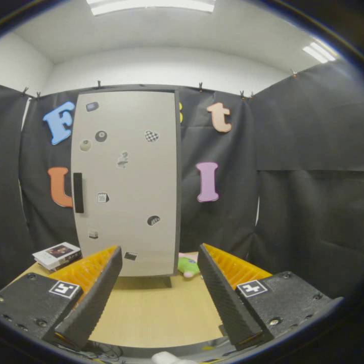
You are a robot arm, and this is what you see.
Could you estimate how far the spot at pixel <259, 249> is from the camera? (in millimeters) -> 1126 mm
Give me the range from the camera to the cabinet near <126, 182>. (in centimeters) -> 52.1 cm
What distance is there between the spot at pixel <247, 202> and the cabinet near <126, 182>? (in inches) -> 39.6 in
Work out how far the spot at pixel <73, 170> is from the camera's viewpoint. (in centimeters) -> 47.0 cm
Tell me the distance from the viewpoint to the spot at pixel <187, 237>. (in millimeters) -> 1142 mm
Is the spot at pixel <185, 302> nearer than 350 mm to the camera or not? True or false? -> false
